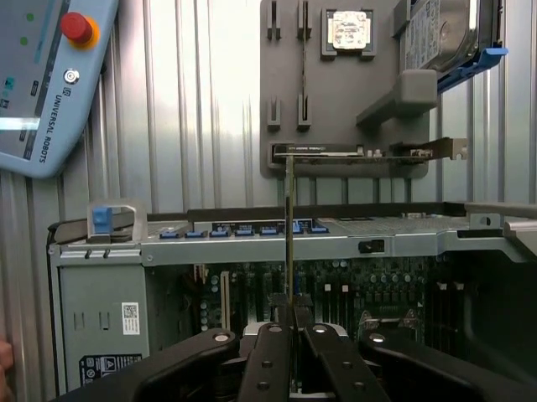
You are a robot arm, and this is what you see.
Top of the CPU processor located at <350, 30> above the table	0.022 meters
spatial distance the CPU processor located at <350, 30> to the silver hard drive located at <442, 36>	0.119 meters
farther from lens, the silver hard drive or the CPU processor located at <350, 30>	the CPU processor
